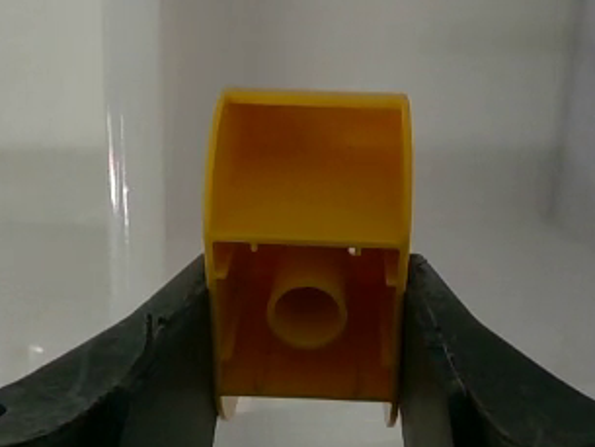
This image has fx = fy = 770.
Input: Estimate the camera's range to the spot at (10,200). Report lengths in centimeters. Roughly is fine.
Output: 27 cm.
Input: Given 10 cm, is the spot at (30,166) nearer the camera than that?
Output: No.
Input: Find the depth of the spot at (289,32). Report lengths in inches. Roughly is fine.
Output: 10 in.
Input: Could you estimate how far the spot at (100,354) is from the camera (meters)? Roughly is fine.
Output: 0.10 m.
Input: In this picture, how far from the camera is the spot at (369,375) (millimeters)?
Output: 132 mm.
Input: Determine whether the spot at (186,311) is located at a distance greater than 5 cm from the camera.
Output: Yes.
